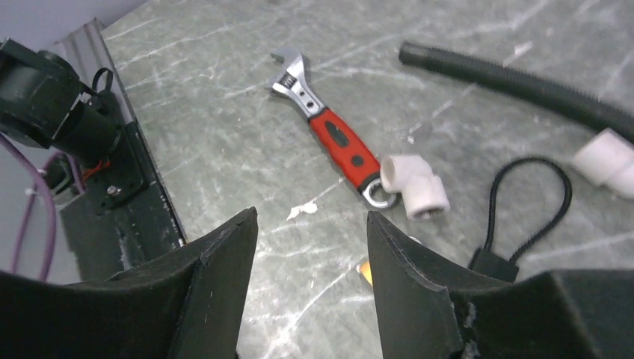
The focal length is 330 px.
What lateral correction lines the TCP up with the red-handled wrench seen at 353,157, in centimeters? Right by 3.6 centimeters.
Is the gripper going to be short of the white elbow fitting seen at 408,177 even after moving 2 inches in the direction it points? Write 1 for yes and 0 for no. 1
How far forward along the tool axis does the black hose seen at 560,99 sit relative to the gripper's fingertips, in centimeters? Roughly 17.0 centimeters.
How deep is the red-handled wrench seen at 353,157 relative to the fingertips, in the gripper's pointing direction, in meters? Roughly 0.145 meters.
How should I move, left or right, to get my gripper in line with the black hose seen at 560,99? Right.
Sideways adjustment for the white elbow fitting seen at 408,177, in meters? Right by 0.080 meters.
